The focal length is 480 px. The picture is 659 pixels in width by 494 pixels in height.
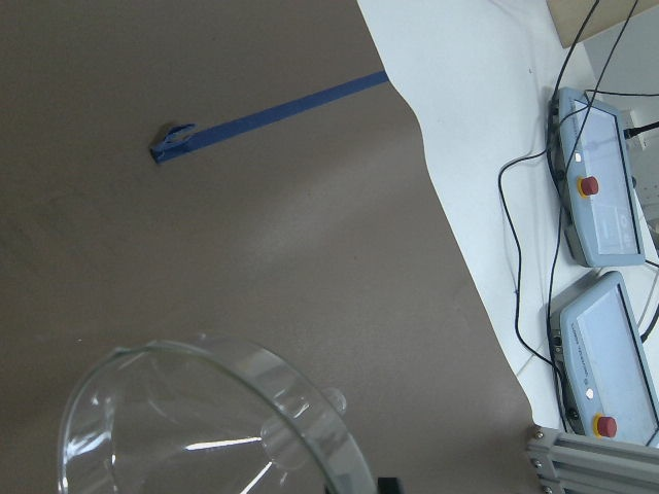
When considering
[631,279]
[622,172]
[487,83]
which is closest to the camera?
[487,83]

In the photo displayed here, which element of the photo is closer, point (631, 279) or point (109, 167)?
point (109, 167)

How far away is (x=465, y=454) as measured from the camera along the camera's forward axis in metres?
0.407

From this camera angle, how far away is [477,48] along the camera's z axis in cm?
68.2

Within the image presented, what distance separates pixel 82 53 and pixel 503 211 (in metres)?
0.554

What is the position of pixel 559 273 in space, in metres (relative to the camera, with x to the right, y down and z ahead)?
(0.353, 0.036, 0.736)

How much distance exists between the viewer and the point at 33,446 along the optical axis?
0.229 metres

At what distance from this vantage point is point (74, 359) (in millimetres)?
245

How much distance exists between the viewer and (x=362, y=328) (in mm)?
359

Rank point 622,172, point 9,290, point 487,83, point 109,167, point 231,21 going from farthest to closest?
point 622,172
point 487,83
point 231,21
point 109,167
point 9,290

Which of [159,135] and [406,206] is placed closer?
[159,135]

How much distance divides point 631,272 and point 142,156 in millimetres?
940

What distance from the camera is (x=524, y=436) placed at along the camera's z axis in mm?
458

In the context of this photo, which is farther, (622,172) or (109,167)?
(622,172)

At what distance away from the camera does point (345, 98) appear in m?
0.381

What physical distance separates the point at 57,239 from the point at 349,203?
20.0 cm

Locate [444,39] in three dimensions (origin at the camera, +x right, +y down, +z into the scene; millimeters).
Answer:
(152, -280, 637)

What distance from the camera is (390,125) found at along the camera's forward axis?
15.96 inches

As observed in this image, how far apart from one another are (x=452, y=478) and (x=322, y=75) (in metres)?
0.340

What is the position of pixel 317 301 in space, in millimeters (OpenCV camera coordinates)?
(-9, 36, 338)

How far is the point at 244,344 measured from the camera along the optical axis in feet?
0.972

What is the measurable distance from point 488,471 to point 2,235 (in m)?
0.408

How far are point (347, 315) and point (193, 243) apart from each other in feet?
0.411
